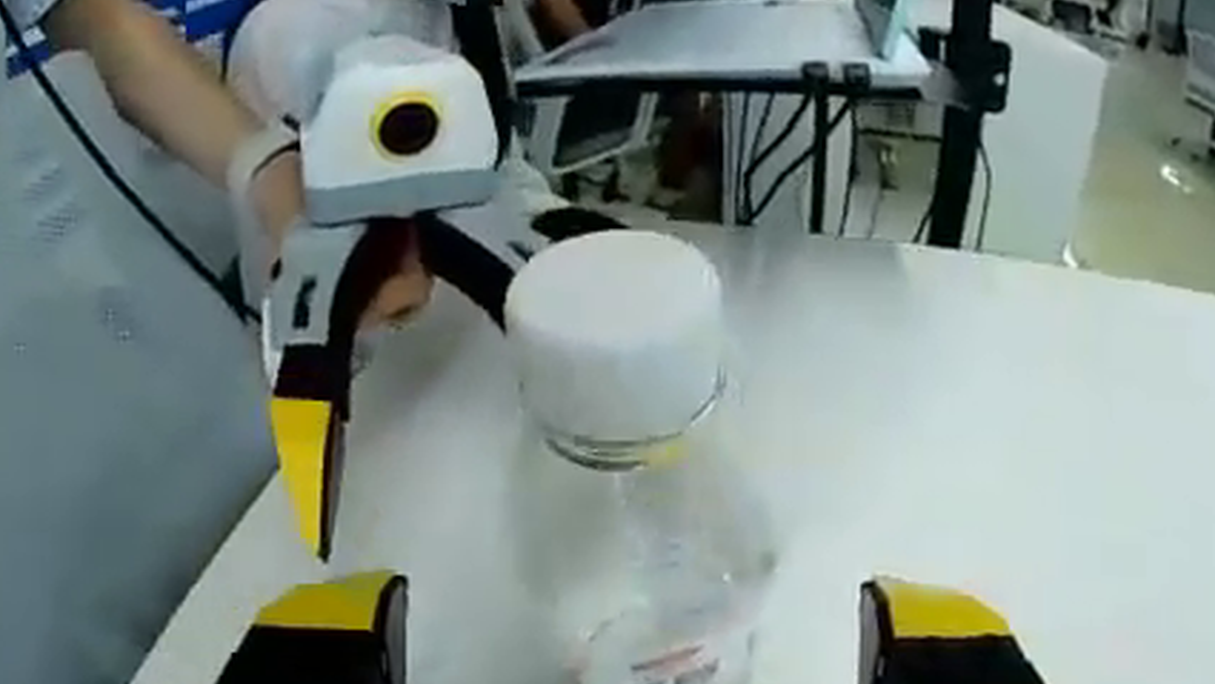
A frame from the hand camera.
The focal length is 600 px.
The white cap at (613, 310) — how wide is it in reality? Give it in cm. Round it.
I'd estimate 3 cm.
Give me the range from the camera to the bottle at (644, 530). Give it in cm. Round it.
That's 10 cm.
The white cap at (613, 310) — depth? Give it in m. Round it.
It's roughly 0.08 m from the lens.
